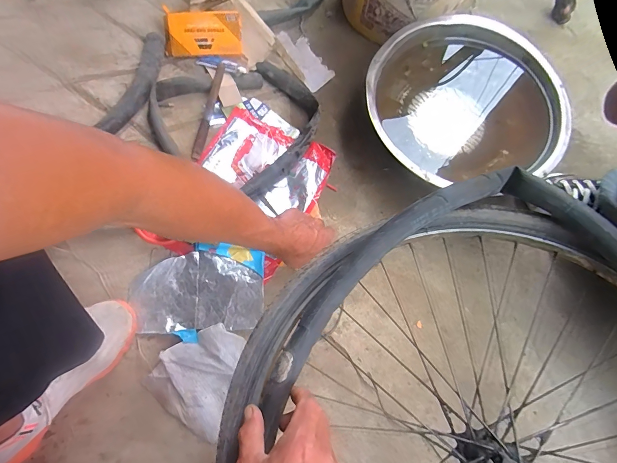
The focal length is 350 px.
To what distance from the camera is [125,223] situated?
28.4 centimetres

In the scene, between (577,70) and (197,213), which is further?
(577,70)

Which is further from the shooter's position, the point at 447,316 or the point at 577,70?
the point at 577,70

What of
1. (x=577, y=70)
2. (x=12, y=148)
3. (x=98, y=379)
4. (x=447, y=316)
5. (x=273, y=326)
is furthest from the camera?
(x=577, y=70)

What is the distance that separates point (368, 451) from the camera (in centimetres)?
52.2

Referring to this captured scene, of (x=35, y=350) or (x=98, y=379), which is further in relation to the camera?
(x=98, y=379)

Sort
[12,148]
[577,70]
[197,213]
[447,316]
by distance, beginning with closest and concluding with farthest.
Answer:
[12,148] < [197,213] < [447,316] < [577,70]

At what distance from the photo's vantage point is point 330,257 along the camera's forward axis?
42.4 cm

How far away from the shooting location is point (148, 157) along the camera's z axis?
267mm

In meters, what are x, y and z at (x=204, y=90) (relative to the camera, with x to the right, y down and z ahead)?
(-0.206, -0.276, 0.688)

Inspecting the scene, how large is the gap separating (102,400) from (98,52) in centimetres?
62.2

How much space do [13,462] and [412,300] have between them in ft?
2.091

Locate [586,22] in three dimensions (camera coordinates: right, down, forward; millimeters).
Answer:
(741, -557, 970)

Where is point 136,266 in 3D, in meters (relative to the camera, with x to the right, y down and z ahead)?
(-0.296, 0.060, 0.587)

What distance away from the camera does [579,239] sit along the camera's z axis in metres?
0.390

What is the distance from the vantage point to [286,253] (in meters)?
0.485

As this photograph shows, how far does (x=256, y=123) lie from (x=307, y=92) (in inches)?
4.79

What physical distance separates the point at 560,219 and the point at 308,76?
0.569m

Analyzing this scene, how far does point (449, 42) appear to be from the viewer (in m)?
0.747

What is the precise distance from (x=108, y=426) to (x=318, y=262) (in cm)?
41.4

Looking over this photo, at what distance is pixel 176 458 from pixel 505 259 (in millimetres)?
657

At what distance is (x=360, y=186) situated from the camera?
0.728m

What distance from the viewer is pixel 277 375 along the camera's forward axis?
0.370m
